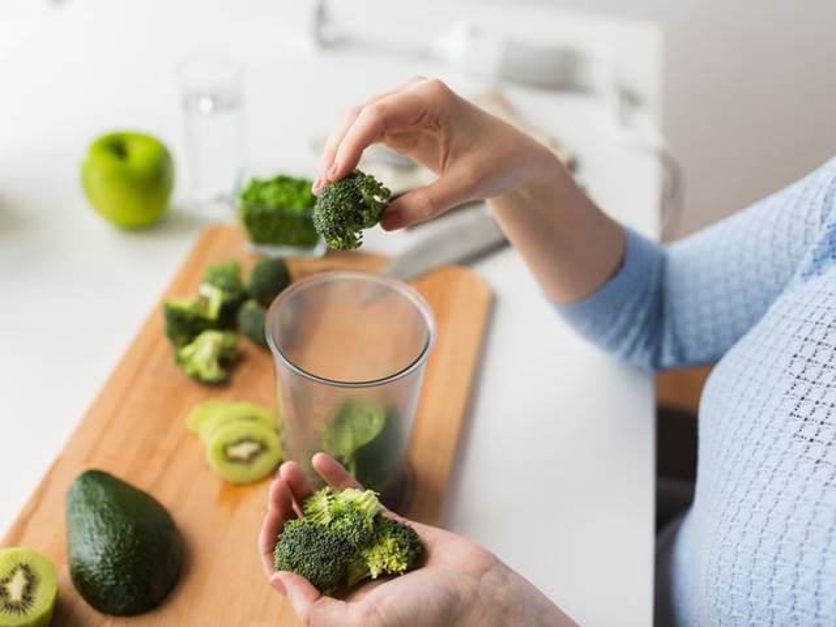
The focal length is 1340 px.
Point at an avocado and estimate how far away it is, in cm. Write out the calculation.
Pixel: (120, 545)
Edge pixels: (88, 470), (146, 610)
Apparent span = √((146 − 88)² + (610 − 470)²) = 152 px
True span ≈ 8.9 cm
Depth = focal length × true span / apparent span = 1340 × 8.9 / 152 = 78.5 cm
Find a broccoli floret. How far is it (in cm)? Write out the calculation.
Pixel: (345, 541)
Edge pixels: (277, 541), (419, 540)
Apparent span = √((419 − 277)² + (541 − 540)²) = 142 px
True span ≈ 8.0 cm
Depth = focal length × true span / apparent span = 1340 × 8.0 / 142 = 75.5 cm
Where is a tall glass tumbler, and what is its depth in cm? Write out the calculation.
Pixel: (350, 374)
Edge pixels: (340, 272), (366, 486)
Apparent span = √((366 − 340)² + (486 − 272)²) = 216 px
True span ≈ 13.8 cm
Depth = focal length × true span / apparent span = 1340 × 13.8 / 216 = 85.6 cm
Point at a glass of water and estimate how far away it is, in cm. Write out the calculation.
Pixel: (213, 127)
Edge pixels: (209, 54), (216, 205)
Apparent span = √((216 − 209)² + (205 − 54)²) = 151 px
True span ≈ 12.4 cm
Depth = focal length × true span / apparent span = 1340 × 12.4 / 151 = 110.0 cm
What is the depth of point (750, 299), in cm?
89.5
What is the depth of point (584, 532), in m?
0.857
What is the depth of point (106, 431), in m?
0.881
